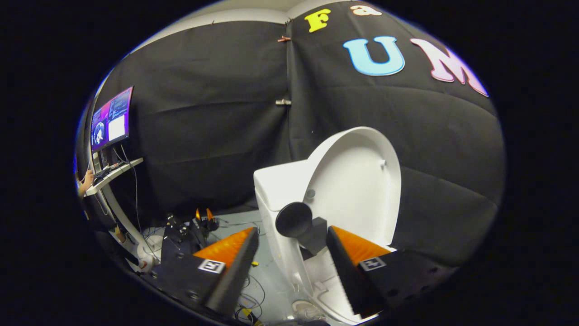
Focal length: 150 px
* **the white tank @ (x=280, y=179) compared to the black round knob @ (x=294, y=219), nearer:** the black round knob
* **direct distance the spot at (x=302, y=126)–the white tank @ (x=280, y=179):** 34.2 inches
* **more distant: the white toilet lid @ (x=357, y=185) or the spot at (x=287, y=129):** the spot at (x=287, y=129)
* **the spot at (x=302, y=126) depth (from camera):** 40.3 inches
